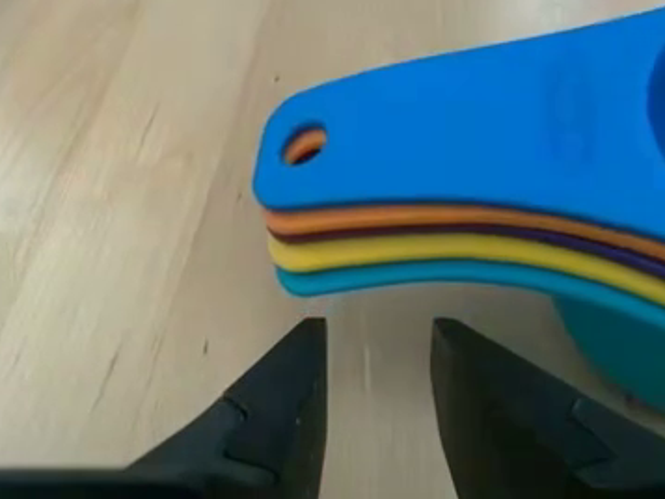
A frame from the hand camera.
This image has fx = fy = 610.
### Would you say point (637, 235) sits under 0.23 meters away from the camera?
yes

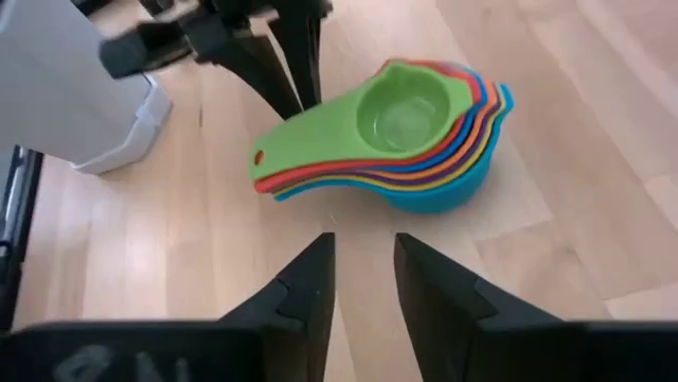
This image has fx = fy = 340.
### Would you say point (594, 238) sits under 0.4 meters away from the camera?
yes

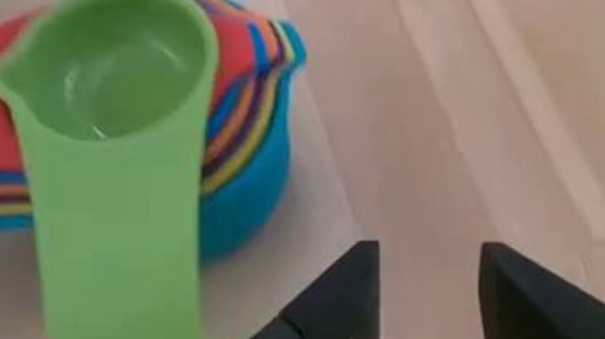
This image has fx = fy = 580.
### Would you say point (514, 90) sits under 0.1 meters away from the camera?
no

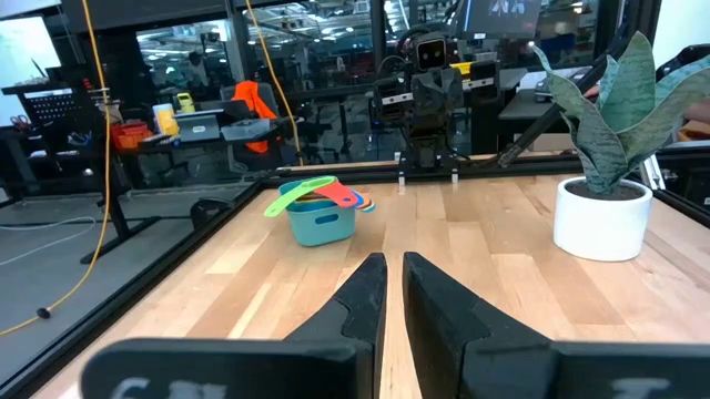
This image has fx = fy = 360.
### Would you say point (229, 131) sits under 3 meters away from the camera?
yes

